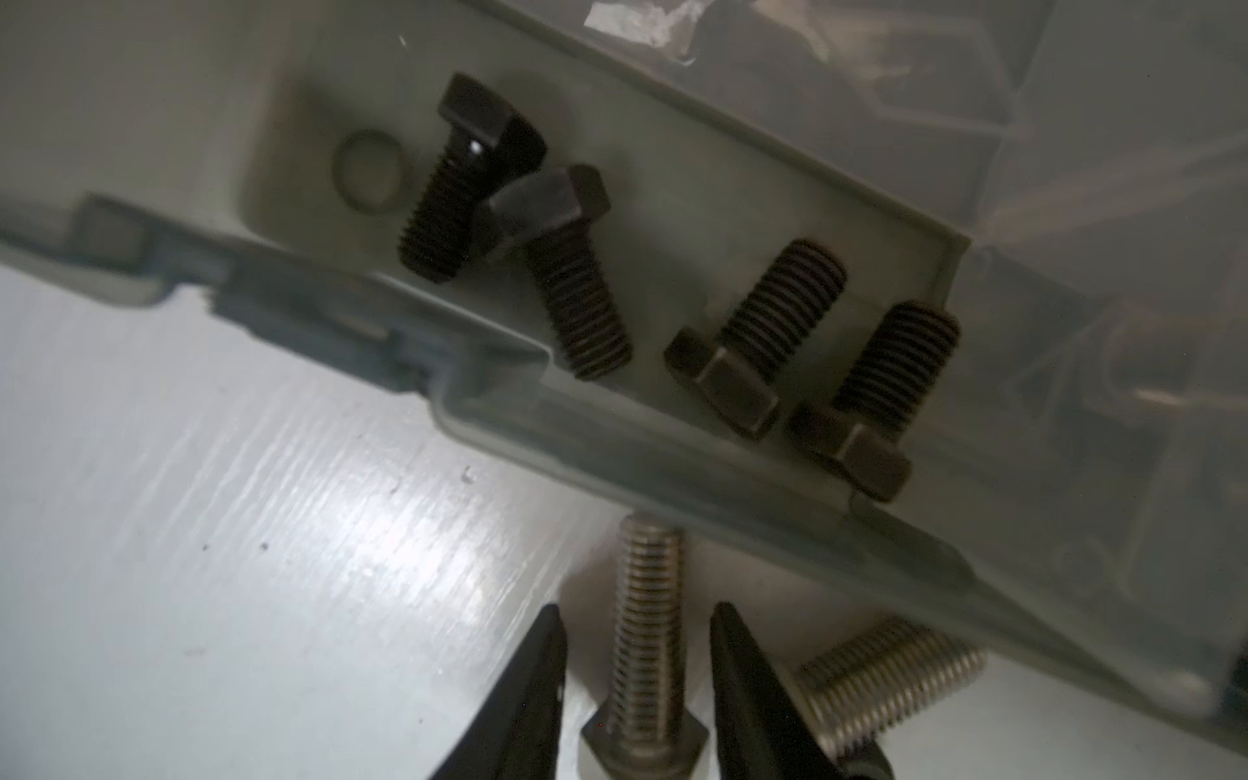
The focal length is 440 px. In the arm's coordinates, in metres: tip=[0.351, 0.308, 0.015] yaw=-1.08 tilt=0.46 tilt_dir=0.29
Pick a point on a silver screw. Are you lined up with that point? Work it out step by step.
Silver screw: pixel (650, 642)
Where the gripper would land: (634, 635)
Error right in the image ≈ 0.003 m
Error up in the image ≈ 0.003 m
Image right, in the arm's axes = (cos(yaw), sin(yaw)) = (cos(-1.08), sin(-1.08)) = (0.471, -0.882)
Image up, in the arm's axes = (-sin(yaw), cos(yaw)) = (0.882, 0.471)
Move = error right * image right + error up * image up = 0.003 * (0.471, -0.882) + 0.003 * (0.882, 0.471) = (0.004, -0.001) m
New position = tip + move = (0.351, 0.308) + (0.004, -0.001) = (0.355, 0.307) m
Length of the move = sqrt(0.004^2 + (-0.001)^2) = 0.004 m
Lined up (within 0.02 m)? 0.004 < 0.02, so yes
